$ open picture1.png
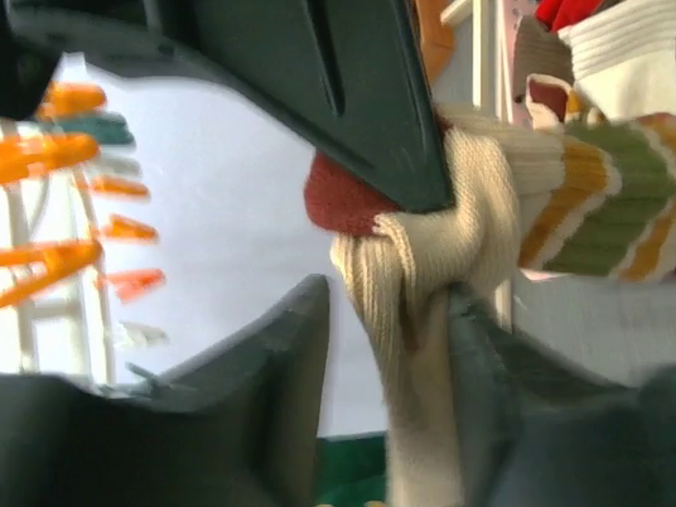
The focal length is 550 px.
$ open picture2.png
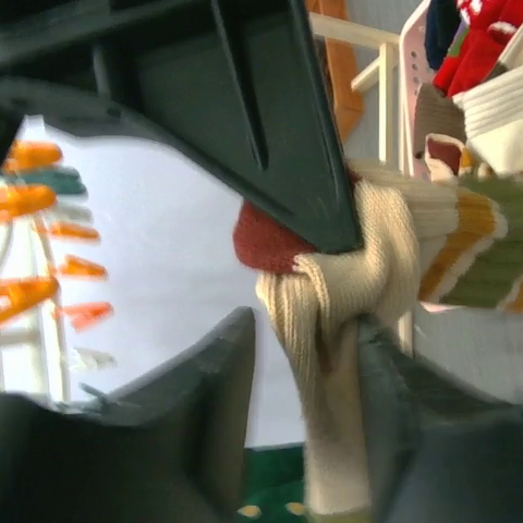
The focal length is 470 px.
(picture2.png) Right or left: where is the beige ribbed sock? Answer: right
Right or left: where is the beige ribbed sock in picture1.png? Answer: right
